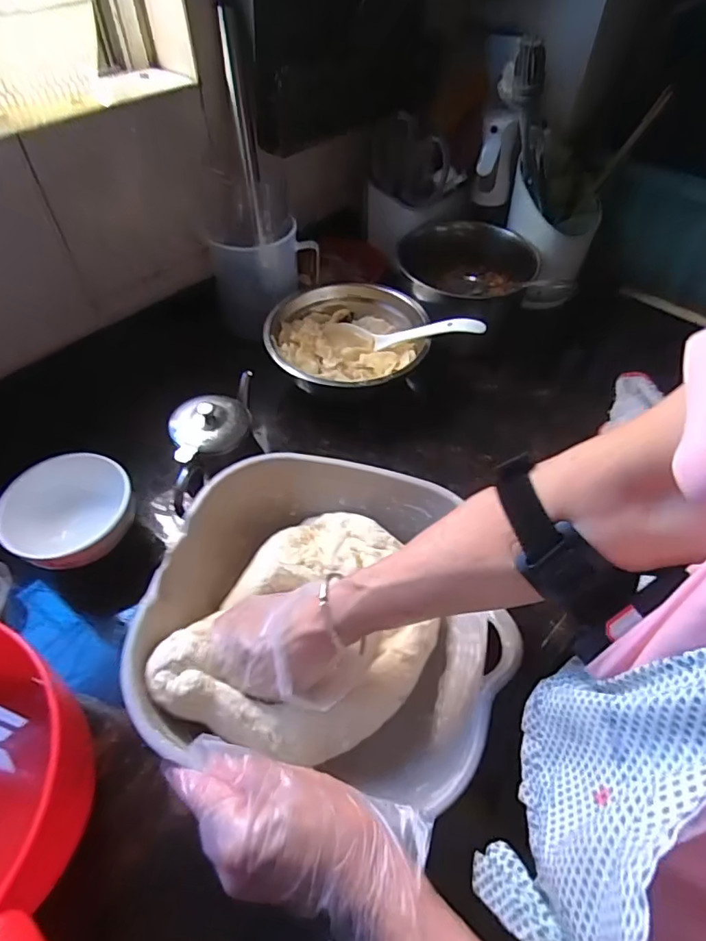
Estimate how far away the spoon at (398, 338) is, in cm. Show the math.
Edge pixels: (327, 338), (485, 332)
Physical span across the line of sight ≈ 18.9 cm
Apparent span = √((485 − 327)² + (338 − 332)²) = 158 px
Focal length ≈ 530 px
Distance = focal length × physical span ÷ apparent span = 530 × 18.9 ÷ 158 = 63.4 cm
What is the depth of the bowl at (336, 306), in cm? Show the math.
Edge pixels: (262, 330), (429, 321)
Physical span across the line of sight ≈ 20.3 cm
Apparent span = √((429 − 262)² + (330 − 321)²) = 167 px
Distance = focal length × physical span ÷ apparent span = 530 × 20.3 ÷ 167 = 64.4 cm
